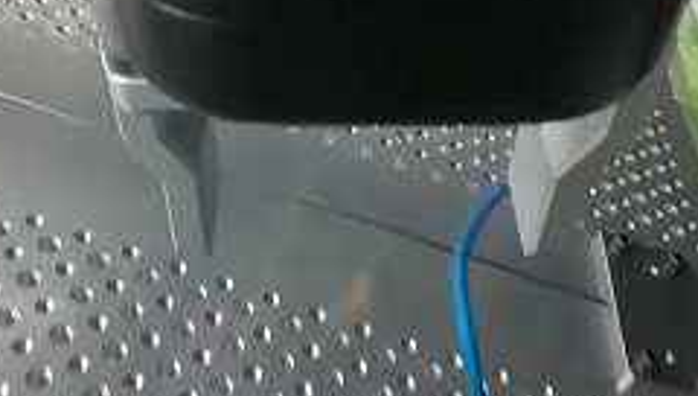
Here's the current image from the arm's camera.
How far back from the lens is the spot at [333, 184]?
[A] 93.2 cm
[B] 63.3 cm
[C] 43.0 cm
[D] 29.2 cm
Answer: C
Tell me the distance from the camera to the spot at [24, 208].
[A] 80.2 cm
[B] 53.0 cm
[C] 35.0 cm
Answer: C
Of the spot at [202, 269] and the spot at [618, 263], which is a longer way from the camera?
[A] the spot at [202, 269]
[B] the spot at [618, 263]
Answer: B
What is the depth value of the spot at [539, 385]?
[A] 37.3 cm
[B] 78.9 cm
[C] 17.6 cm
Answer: A
